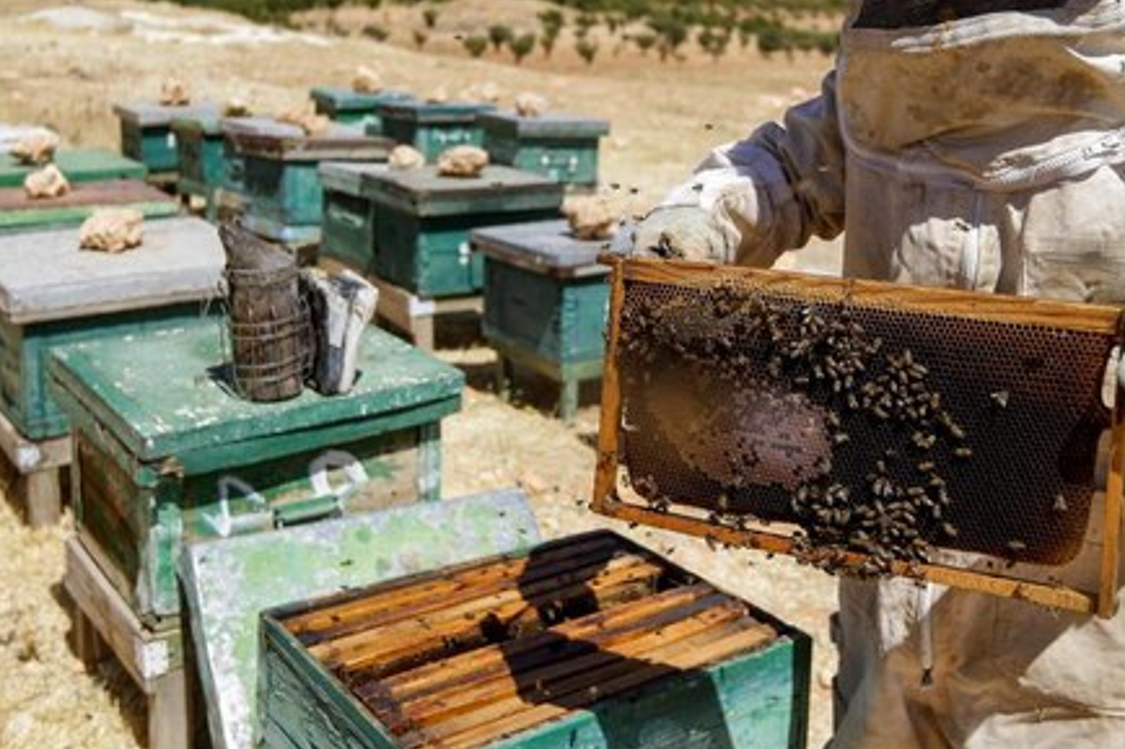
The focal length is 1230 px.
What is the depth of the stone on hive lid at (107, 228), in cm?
500.0
